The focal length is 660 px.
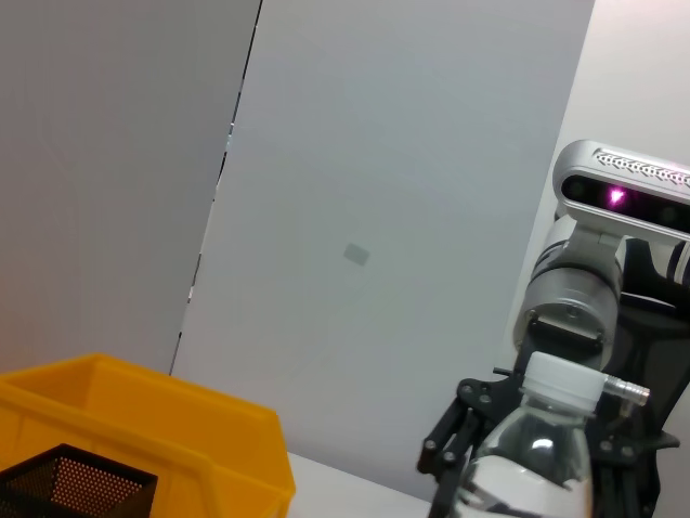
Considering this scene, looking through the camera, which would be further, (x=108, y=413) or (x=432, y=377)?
(x=432, y=377)

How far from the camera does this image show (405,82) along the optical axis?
0.818 metres

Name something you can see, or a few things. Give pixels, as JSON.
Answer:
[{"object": "bottle", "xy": [537, 434]}]

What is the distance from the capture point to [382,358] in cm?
82.9

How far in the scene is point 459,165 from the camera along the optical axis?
0.813 m

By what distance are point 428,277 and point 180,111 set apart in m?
0.353

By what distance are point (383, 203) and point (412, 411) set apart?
263mm

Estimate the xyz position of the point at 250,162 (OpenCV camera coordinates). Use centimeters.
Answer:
(-12.0, -12.4, 84.1)

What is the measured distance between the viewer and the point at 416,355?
0.825 meters

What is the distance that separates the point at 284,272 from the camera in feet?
2.754

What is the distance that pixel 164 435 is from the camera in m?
0.583

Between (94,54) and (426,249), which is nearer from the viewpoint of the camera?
(94,54)

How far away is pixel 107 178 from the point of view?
2.079ft

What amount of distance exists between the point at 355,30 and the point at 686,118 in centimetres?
166.7

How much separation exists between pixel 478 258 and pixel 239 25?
40.6 cm

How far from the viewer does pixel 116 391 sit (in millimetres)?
594

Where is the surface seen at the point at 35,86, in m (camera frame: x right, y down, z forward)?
(-0.243, -0.136, 0.521)

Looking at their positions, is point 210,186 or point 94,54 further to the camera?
point 210,186
